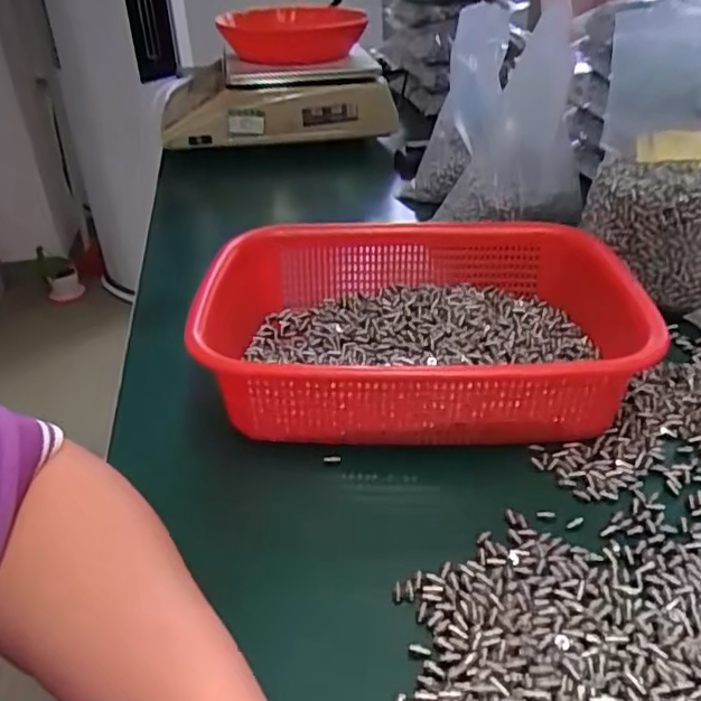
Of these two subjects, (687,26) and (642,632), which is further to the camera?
(687,26)

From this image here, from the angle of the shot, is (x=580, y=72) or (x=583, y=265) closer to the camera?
(x=583, y=265)

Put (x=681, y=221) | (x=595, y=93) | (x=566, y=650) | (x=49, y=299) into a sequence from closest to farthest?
(x=566, y=650) < (x=681, y=221) < (x=595, y=93) < (x=49, y=299)

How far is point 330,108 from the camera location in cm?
103.2

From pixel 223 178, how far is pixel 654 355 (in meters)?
0.801

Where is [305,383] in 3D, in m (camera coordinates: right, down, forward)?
(-0.026, 0.019, 0.384)

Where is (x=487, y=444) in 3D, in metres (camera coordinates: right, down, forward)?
(0.086, 0.059, 0.422)

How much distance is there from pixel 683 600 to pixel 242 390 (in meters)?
0.257

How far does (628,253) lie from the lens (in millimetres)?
526

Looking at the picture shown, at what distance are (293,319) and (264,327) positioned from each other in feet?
0.081

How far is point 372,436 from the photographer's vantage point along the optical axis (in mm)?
425

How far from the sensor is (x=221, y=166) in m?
1.019

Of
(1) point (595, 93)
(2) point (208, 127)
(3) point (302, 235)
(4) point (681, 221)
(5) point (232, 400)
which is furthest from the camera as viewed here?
(2) point (208, 127)

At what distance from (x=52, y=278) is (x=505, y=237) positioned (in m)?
2.408

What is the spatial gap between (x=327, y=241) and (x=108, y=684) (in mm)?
396

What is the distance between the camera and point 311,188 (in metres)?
0.989

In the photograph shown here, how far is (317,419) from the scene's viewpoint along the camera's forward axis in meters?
0.413

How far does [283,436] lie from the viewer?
42.6 cm

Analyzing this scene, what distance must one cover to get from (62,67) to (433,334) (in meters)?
2.449

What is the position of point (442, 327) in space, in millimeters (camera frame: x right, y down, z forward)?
(68, -17, 492)

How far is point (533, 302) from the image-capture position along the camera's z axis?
1.778ft

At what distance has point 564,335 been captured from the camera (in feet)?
1.644

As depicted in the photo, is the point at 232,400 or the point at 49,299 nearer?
the point at 232,400
